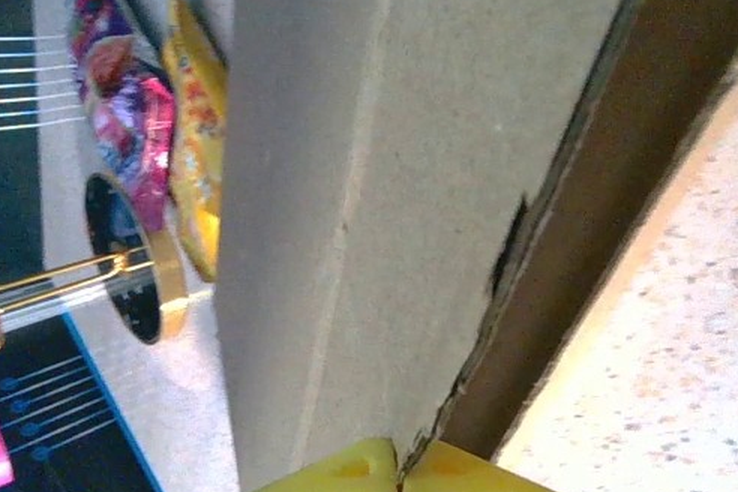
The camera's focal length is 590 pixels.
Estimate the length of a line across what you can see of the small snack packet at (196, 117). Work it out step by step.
True span ≈ 16.2 cm
Opposite edges: (191, 11), (206, 279)
Span in the image = sqrt((206 - 191)^2 + (279 - 11)^2) = 268 px
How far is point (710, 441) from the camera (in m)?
0.19
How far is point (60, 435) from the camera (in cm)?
77.2
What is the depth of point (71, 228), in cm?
66.5
